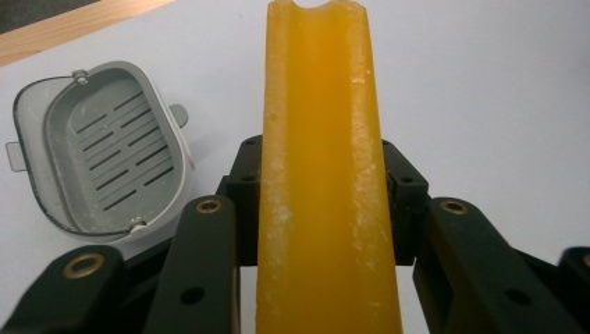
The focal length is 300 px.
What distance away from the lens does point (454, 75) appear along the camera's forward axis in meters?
0.30

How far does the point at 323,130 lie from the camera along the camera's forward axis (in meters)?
0.08

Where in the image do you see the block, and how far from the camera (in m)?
(323, 173), 0.077 m

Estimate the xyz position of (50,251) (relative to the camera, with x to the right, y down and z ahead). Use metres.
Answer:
(-0.173, 0.059, 0.211)

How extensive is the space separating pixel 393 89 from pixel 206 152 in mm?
182

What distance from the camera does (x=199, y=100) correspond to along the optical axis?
267 mm

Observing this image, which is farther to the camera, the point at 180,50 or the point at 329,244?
the point at 180,50

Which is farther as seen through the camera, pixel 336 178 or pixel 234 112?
pixel 234 112

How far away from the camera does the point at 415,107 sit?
282mm

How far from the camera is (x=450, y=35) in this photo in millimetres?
320

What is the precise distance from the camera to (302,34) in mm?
91

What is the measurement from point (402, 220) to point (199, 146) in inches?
7.97

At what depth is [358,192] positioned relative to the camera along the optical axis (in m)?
0.07

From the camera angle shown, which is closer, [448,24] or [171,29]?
[171,29]

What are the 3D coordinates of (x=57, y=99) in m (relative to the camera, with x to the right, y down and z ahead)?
(-0.168, -0.048, 0.212)

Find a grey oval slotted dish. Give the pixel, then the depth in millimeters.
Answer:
(105,160), 209 millimeters

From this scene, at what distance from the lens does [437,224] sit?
0.07 metres

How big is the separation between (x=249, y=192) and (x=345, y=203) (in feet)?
0.09
